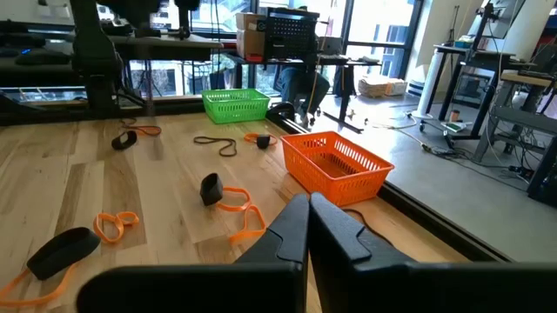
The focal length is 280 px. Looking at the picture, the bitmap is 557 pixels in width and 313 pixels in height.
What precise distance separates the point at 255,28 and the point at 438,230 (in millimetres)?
2292

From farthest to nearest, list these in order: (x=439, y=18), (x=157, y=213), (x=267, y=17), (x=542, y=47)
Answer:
(x=439, y=18) > (x=542, y=47) > (x=267, y=17) > (x=157, y=213)

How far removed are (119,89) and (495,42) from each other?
3239 millimetres

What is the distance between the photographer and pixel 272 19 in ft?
7.315

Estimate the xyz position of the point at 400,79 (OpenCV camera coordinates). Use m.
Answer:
(2.197, -1.455, 5.298)

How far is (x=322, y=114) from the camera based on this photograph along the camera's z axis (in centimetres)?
358.9

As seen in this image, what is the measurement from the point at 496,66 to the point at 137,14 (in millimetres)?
3270

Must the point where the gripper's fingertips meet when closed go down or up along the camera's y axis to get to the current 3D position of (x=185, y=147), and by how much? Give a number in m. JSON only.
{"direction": "up", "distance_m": 0.036}

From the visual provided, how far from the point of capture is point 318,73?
3.029 m

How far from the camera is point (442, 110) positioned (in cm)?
348.8

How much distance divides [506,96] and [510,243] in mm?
1625

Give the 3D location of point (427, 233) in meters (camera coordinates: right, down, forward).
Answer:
(0.183, 0.098, 0.357)

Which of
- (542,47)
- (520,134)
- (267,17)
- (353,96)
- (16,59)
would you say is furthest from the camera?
(353,96)

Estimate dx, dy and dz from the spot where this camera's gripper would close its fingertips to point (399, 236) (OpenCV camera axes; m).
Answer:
(0.133, 0.081, 0.240)

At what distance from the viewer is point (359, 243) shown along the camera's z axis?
0.216ft

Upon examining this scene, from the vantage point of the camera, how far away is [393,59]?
5.271 m

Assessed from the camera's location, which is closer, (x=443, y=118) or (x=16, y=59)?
(x=16, y=59)

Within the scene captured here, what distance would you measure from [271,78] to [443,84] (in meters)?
2.369

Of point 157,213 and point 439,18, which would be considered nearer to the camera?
point 157,213

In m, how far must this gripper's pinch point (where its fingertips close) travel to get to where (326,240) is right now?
0.035

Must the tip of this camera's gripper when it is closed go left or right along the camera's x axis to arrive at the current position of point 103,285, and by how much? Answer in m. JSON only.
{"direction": "left", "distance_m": 0.032}

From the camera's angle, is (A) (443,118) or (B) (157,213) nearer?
(B) (157,213)

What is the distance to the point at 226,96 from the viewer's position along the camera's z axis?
0.739 m

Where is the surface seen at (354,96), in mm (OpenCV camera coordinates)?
(1215, -1047, 4870)

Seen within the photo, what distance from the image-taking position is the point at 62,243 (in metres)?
0.262

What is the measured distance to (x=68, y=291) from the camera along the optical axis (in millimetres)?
243

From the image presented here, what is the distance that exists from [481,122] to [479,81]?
2081 millimetres
